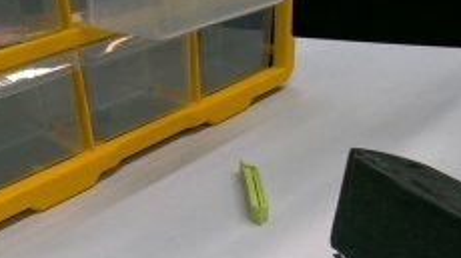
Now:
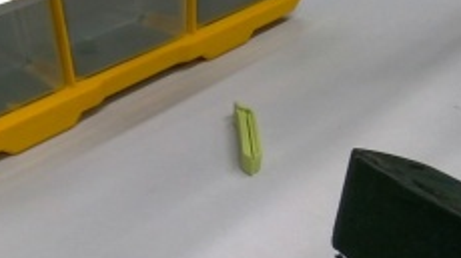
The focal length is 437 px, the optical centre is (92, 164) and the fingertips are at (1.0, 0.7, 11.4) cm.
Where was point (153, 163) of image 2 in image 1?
[169, 216]
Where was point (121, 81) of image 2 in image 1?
[135, 144]
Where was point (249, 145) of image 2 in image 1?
[256, 197]
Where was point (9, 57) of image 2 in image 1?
[32, 125]
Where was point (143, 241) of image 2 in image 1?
out of view
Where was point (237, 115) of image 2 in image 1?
[243, 171]
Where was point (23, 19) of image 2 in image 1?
[45, 92]
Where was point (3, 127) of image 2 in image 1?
[30, 186]
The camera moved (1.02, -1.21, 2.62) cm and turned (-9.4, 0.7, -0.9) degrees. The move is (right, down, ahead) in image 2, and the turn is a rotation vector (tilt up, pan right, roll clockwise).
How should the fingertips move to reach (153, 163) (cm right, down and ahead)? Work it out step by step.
Match in image 1: (169, 216)
Lens distortion: small
With the camera's turn undone = (169, 216) rotated by (9.4, -0.7, 0.9) degrees = (163, 145)
Disparity in y = 145 − 163 = -18 px
Pixels from centre = 145 − 164 = -19 px
Depth = (focal length × move down − pixels from centre × move ahead) / disparity = (437 × (-1.21) − (-19) × 2.62) / (-18) = (-528.77 − (-49.78)) / (-18) = -478.99 / (-18) = 26.6 cm
Right of the camera = (x − centre x) × depth / focal length = (153 − 92) × 26.6 / 437 = 3.7 cm
Down from the camera = (y − centre y) × depth / focal length = (163 − 164) × 26.6 / 437 = -0.1 cm
From the fingertips = (right, down, depth) − fingertips = (3.7, -0.1, 26.6) − (1.0, 0.7, 11.4) = (2.7, -0.8, 15.2) cm
Would the fingertips close on that exact spot? no
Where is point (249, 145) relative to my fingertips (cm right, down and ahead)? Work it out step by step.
Match in image 1: (256, 197)
Lens distortion: small
With the camera's turn undone = (256, 197) rotated by (9.4, -0.7, 0.9) degrees = (250, 128)
Disparity in y = 128 − 145 = -17 px
Pixels from centre = 128 − 164 = -36 px
Depth = (focal length × move down − pixels from centre × move ahead) / disparity = (437 × (-1.21) − (-36) × 2.62) / (-17) = (-528.77 − (-94.32)) / (-17) = -434.45 / (-17) = 25.6 cm
Right of the camera = (x − centre x) × depth / focal length = (249 − 92) × 25.6 / 437 = 9.2 cm
Down from the camera = (y − centre y) × depth / focal length = (145 − 164) × 25.6 / 437 = -1.1 cm
From the fingertips = (right, down, depth) − fingertips = (9.2, -1.1, 25.6) − (1.0, 0.7, 11.4) = (8.2, -1.8, 14.2) cm
Would the fingertips close on that exact spot? no
